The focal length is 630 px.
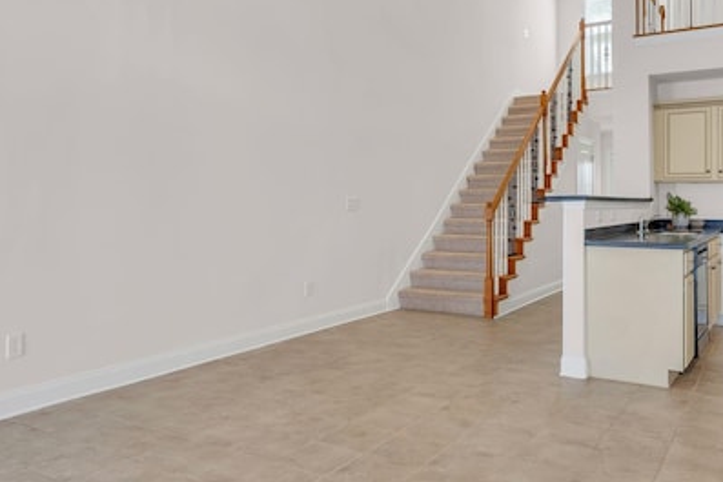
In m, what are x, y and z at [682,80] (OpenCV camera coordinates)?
(3.21, -1.60, 6.00)

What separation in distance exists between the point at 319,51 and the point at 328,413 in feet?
11.2

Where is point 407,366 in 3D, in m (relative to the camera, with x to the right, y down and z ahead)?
(0.32, 0.87, 4.42)

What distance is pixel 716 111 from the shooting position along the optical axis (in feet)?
18.7

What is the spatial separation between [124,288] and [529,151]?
188 inches

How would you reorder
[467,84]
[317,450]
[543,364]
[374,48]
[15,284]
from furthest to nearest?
[467,84], [374,48], [543,364], [15,284], [317,450]

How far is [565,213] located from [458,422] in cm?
161

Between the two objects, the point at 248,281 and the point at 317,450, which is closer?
the point at 317,450

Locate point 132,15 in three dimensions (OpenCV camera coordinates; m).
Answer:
(-1.47, -1.46, 4.10)

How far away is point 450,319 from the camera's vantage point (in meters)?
6.00

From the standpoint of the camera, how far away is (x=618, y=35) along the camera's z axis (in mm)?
5889

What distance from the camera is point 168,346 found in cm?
444

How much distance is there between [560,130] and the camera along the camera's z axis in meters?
8.12

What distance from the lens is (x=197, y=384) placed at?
13.5 ft

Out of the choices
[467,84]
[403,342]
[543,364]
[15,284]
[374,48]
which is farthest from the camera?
[467,84]

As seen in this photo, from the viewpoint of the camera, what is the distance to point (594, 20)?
37.4ft

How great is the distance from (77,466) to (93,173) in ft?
5.84

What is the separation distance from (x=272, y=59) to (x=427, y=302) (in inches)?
113

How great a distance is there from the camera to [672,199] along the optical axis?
5839 millimetres

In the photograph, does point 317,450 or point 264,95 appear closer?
point 317,450

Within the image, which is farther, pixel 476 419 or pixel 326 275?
pixel 326 275

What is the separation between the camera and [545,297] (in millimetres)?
7100

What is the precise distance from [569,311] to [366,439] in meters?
1.71
